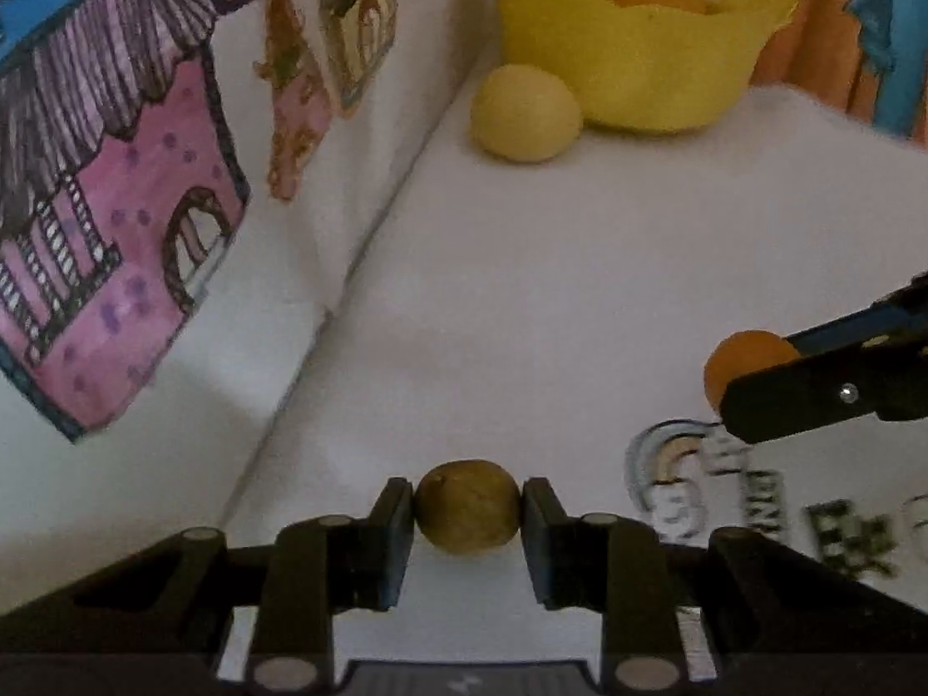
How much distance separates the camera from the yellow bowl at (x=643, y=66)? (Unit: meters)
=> 0.316 meters
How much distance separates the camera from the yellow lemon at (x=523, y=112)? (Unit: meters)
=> 0.310 meters
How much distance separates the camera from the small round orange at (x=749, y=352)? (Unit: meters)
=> 0.164 meters
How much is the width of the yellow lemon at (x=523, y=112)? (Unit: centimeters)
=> 6.0 centimeters
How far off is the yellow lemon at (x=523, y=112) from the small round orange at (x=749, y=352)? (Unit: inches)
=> 7.8 inches
